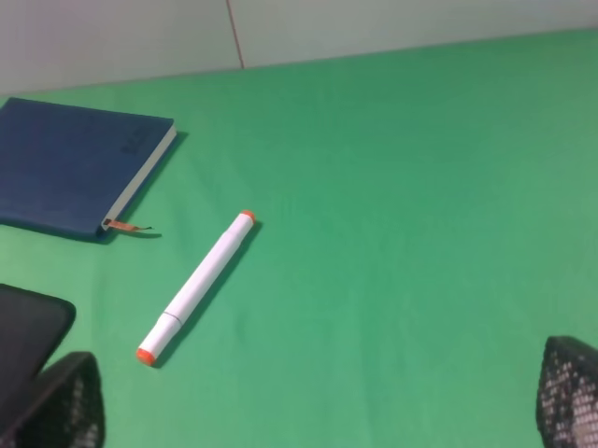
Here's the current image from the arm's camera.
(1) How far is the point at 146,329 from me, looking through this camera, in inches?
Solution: 17.0 inches.
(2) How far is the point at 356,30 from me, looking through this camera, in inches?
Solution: 24.9 inches.
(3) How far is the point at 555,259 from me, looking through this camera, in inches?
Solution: 17.1 inches.
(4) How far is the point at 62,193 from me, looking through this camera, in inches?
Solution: 20.7 inches.
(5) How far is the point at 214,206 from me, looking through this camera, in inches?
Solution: 20.3 inches.
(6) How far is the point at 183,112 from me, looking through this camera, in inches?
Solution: 24.5 inches.
